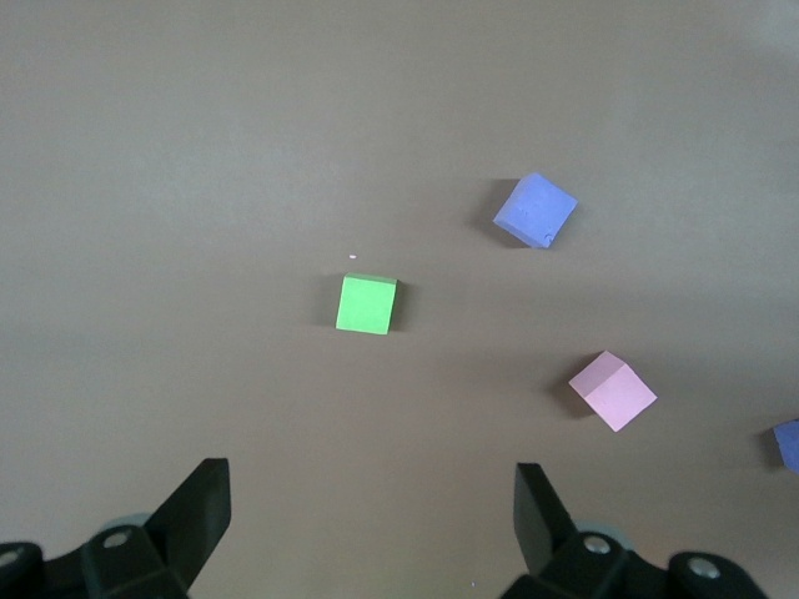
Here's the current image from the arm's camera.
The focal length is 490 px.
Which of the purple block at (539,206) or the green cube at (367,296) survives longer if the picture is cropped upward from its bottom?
the purple block

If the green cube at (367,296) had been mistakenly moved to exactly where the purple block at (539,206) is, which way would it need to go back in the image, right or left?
left

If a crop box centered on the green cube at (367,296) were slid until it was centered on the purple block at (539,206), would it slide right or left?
right

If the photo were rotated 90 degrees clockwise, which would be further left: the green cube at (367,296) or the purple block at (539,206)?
the green cube

